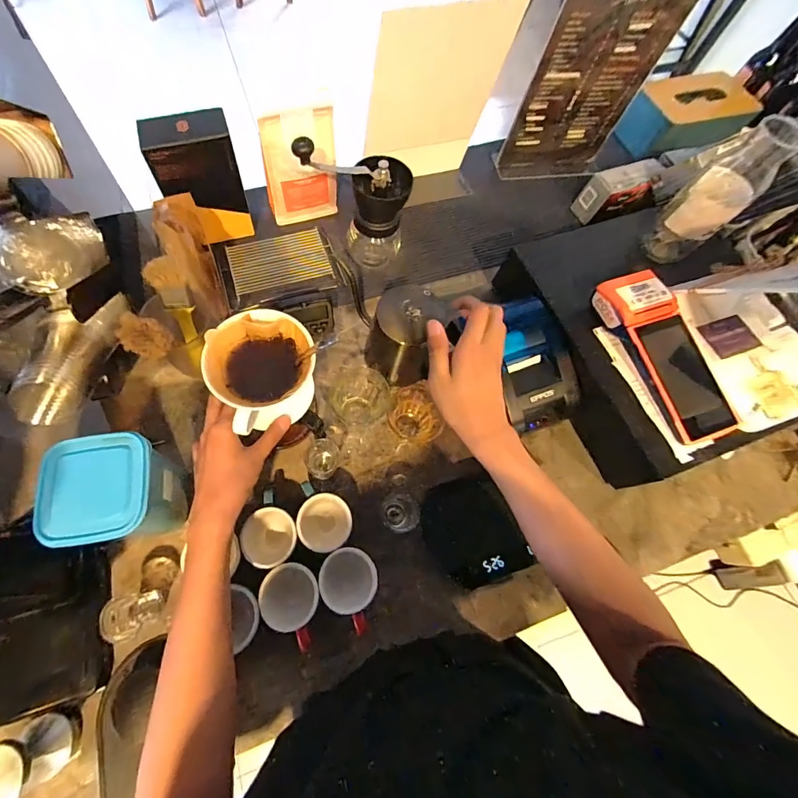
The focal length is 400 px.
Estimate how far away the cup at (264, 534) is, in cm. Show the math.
Edges: (268, 506), (268, 569)
True span ≈ 7.7 cm
Apparent span = 569 - 506 = 63 px
Depth = focal length * true span / apparent span = 400 * 7.7 / 63 = 48.9 cm
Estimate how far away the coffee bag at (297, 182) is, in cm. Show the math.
Edges: (297, 108), (297, 223)
True span ≈ 19.2 cm
Apparent span = 223 - 108 = 115 px
Depth = focal length * true span / apparent span = 400 * 19.2 / 115 = 66.8 cm
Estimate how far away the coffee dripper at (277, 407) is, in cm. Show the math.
Edges: (259, 308), (259, 431)
True span ≈ 13.9 cm
Apparent span = 431 - 308 = 123 px
Depth = focal length * true span / apparent span = 400 * 13.9 / 123 = 45.2 cm
